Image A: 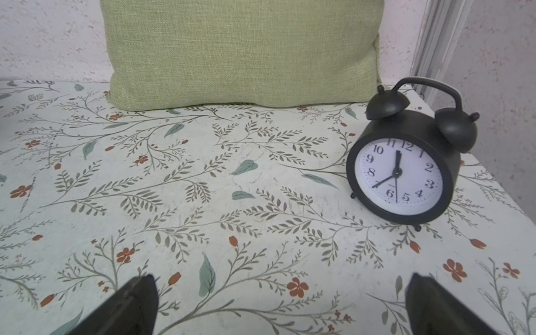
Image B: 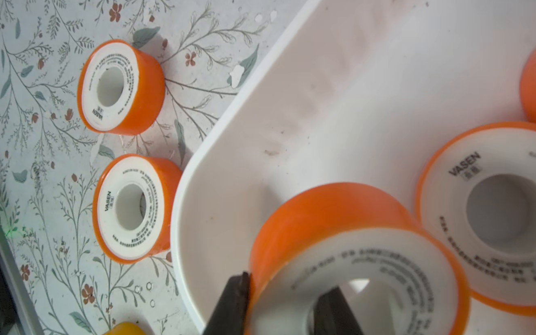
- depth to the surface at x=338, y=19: 124 millimeters
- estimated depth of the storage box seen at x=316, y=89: 155 millimeters
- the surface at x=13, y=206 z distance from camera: 309 millimeters
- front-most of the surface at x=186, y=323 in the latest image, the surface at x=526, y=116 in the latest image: The surface at x=526, y=116 in the latest image
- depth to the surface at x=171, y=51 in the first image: 333 millimeters
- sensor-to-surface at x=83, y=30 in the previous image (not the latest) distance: 455 millimeters
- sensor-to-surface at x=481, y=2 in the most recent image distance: 134 millimeters
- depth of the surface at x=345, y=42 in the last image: 143 millimeters
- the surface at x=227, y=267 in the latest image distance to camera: 156 millimeters
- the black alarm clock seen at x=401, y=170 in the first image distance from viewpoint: 225 millimeters
